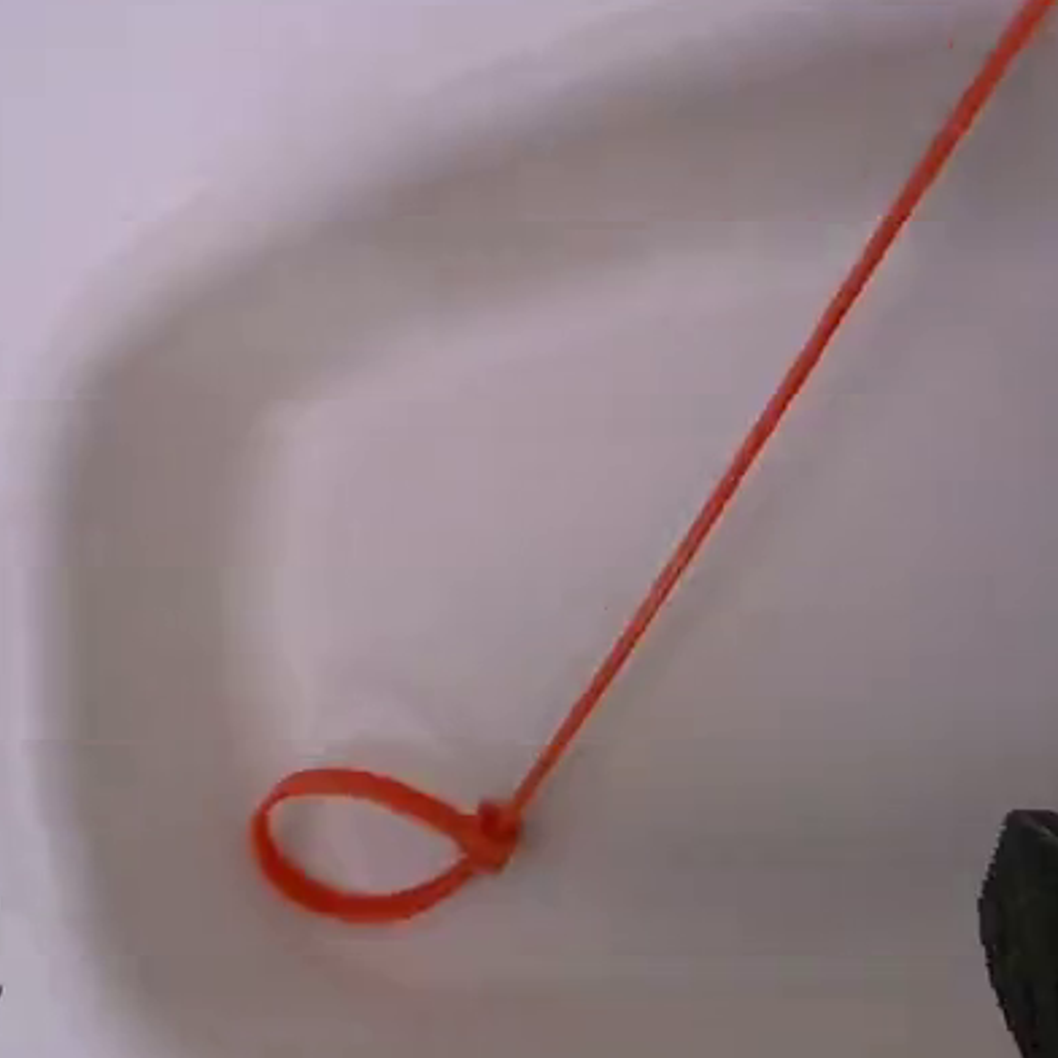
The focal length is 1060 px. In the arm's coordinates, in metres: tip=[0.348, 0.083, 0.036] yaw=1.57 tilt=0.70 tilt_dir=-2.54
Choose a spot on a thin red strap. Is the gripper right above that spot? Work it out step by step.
Thin red strap: at (487, 832)
Going straight down, the gripper lands at: (694, 771)
Offset right in the image ≈ -0.033 m
Offset up in the image ≈ -0.012 m
Image right, in the arm's axes = (cos(yaw), sin(yaw)) = (cos(1.57), sin(1.57)) = (0.001, 1.000)
Image up, in the arm's axes = (-sin(yaw), cos(yaw)) = (-1.000, 0.001)
Move = offset right · image right + offset up · image up = -0.033 · (0.001, 1.000) + (-0.012) · (-1.000, 0.001) = (0.012, -0.033) m
Target = tip + move = (0.348, 0.083) + (0.012, -0.033) = (0.360, 0.050) m
Length of the move = √(0.012² + (-0.033)²) = 0.035 m
Lined up (within 0.02 m)? 0.035 ≥ 0.02, so no
